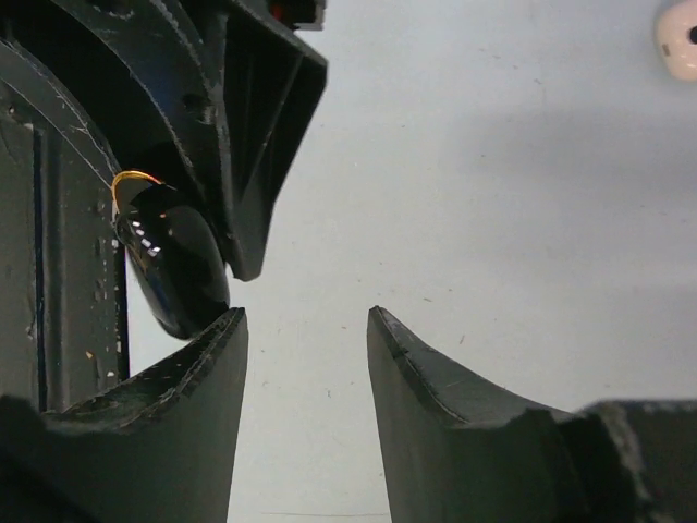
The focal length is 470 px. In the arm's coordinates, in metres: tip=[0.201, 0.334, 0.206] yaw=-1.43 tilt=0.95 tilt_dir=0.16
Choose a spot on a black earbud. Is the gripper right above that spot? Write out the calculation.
Black earbud: pixel (161, 226)
Going straight down, the gripper lands at: (314, 304)
Gap right in the image ≈ -0.038 m
Gap up in the image ≈ 0.026 m
Image right, in the arm's axes = (cos(yaw), sin(yaw)) = (cos(-1.43), sin(-1.43)) = (0.140, -0.990)
Image up, in the arm's axes = (-sin(yaw), cos(yaw)) = (0.990, 0.140)
Move = gap right · image right + gap up · image up = -0.038 · (0.140, -0.990) + 0.026 · (0.990, 0.140) = (0.020, 0.041) m
Target = tip + move = (0.201, 0.334) + (0.020, 0.041) = (0.221, 0.375) m
Length of the move = √(0.020² + 0.041²) = 0.046 m
Lined up (within 0.02 m)? 0.046 ≥ 0.02, so no
